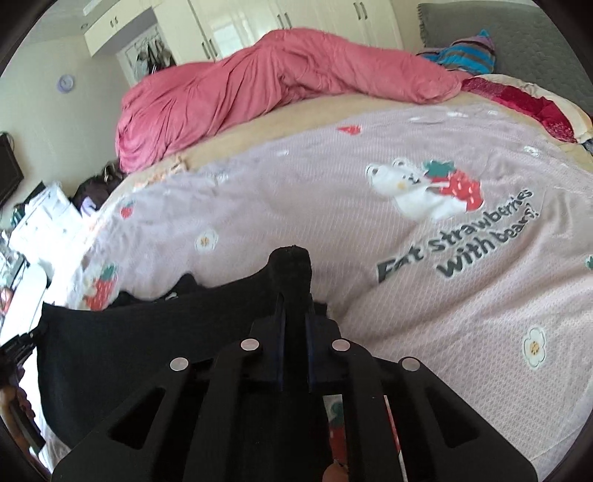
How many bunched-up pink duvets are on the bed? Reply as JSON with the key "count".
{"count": 1}
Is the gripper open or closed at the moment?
The gripper looks closed, with its jaws together on the black fabric.
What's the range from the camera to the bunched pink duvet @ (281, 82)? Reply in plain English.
I'd say 0.80 m.
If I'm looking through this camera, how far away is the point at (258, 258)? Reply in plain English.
It's about 0.24 m away.
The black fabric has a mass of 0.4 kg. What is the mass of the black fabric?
0.4 kg
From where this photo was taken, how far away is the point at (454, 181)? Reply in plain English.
It's roughly 0.24 m from the lens.
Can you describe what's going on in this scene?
A gripper is over a bed covered with a pale, strawberry-and-bear patterned sheet, with a black piece of fabric at its jaws. A pink duvet is bunched up toward the far side, and a grey headboard and colourful bedding sit at the upper right. Cream cupboards line the back wall, and there is some clutter off to the left.
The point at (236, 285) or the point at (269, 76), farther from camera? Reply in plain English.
The more distant is the point at (269, 76).
